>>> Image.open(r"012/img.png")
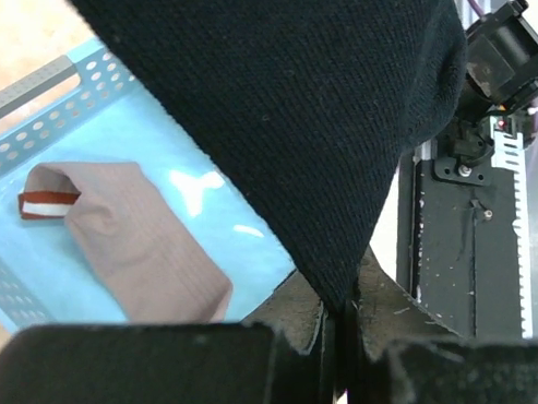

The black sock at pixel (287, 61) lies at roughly 0.075m from the camera.
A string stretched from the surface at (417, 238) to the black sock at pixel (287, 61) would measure 0.426m.
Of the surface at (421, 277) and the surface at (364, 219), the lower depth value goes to the surface at (364, 219).
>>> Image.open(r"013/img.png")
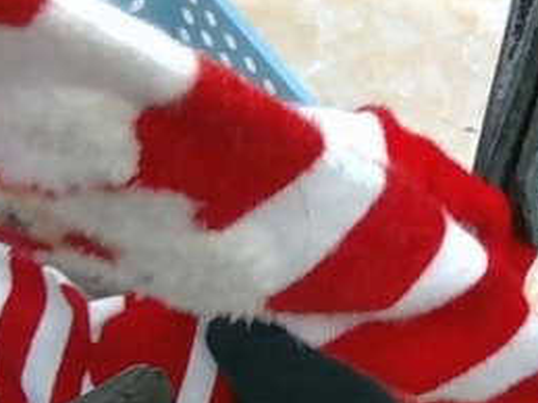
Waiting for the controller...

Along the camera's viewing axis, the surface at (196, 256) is 0.097m out.
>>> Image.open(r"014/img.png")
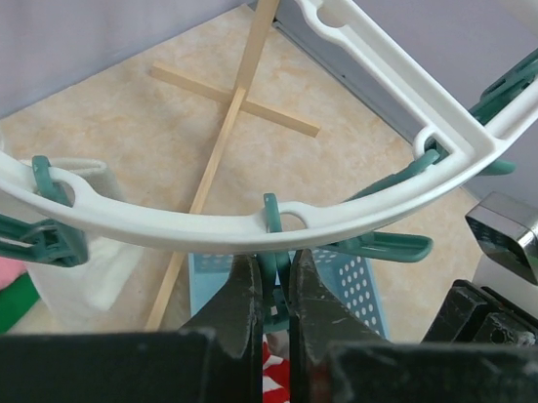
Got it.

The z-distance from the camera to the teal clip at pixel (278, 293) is 0.123m.
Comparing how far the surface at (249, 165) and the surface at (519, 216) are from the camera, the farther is the surface at (249, 165).
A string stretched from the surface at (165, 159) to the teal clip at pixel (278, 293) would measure 0.492m.
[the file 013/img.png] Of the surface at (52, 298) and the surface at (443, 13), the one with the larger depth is the surface at (443, 13).
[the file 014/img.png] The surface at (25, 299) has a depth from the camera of 0.439m.
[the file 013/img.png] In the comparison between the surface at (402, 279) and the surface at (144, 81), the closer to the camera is the surface at (144, 81).
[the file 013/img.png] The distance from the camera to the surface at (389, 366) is 0.131m.
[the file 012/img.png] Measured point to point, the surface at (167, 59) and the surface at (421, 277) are 0.434m apart.
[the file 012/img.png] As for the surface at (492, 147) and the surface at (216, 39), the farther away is the surface at (492, 147).
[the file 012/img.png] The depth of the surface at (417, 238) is 0.470m.
